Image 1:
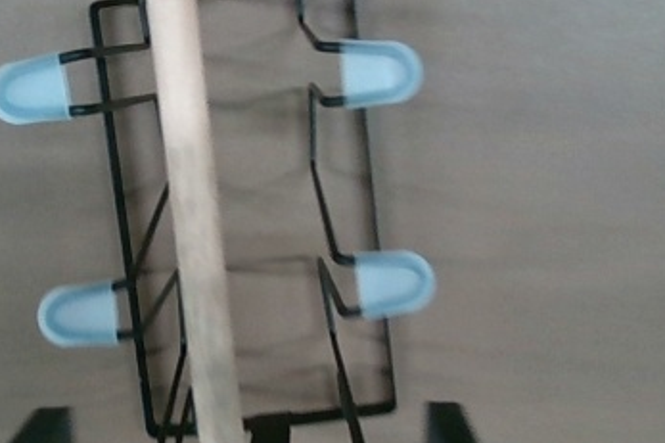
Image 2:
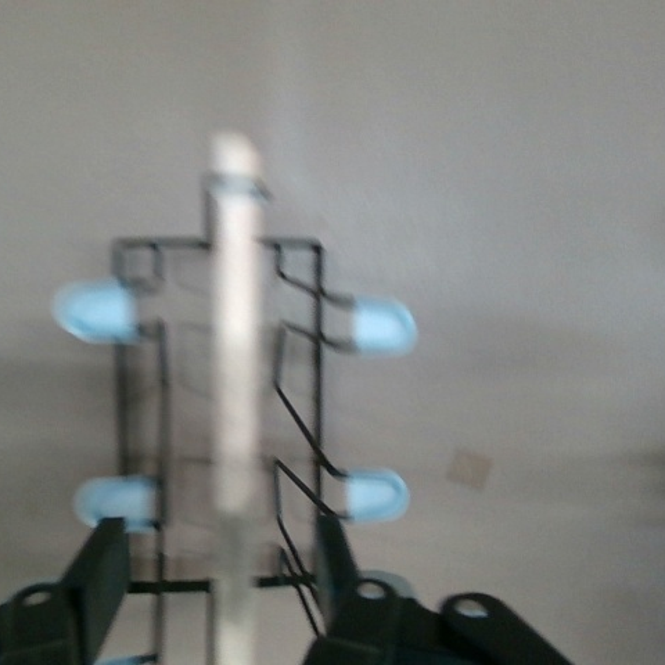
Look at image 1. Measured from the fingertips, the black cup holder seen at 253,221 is 223 mm away.
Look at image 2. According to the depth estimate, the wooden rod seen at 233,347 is 276 mm from the camera.
